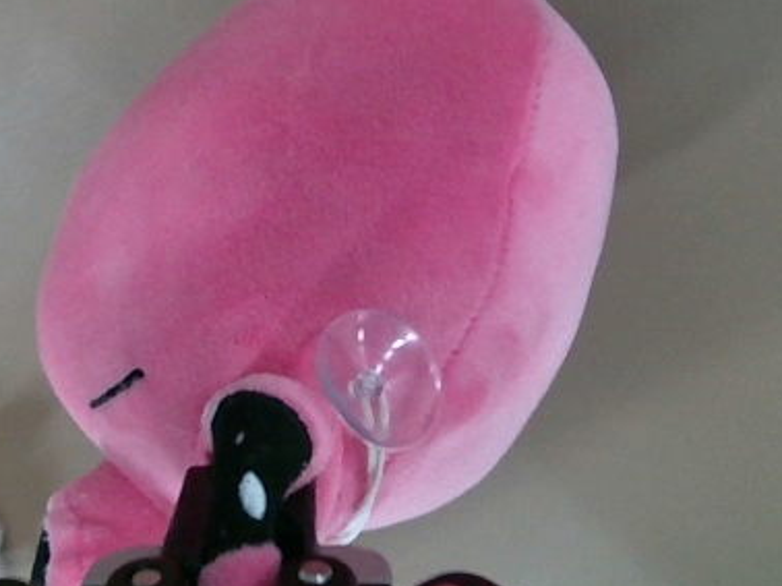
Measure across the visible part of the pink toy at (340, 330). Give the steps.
Actual size ≈ 11.8 cm
Endpoints: (96, 155), (506, 450)
Size in pixels = √((506 - 96)² + (450 - 155)²) = 505 px
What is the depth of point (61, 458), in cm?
46.8
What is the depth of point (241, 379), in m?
0.150
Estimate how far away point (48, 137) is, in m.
0.353
